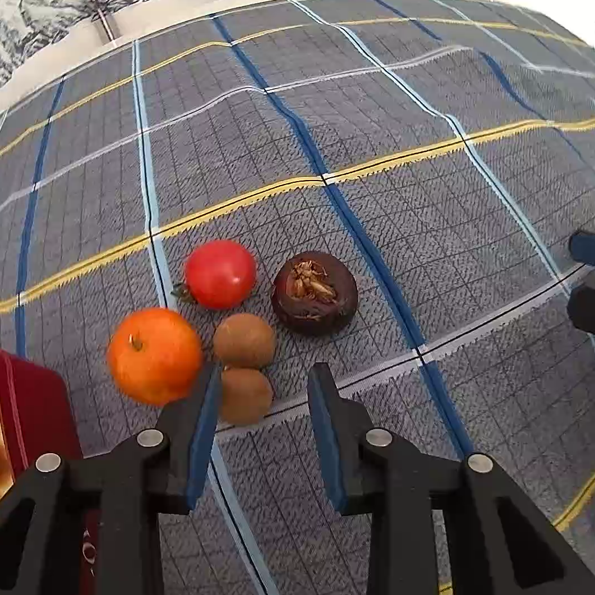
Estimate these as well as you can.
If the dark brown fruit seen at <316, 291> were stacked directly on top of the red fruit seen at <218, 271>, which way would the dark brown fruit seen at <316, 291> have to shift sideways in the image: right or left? left
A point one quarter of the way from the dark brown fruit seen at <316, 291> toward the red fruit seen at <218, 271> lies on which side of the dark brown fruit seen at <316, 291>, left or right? left
